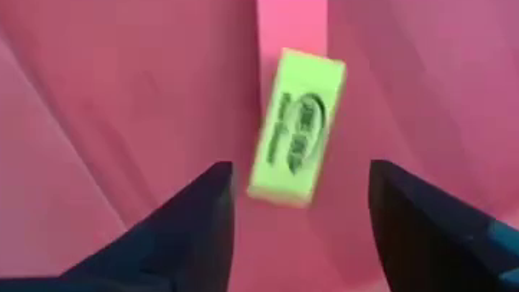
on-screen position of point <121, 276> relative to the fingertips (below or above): below
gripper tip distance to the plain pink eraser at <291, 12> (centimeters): 5.9
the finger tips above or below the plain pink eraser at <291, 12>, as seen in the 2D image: below
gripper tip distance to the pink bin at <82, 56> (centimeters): 8.8
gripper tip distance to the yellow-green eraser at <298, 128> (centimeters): 3.3
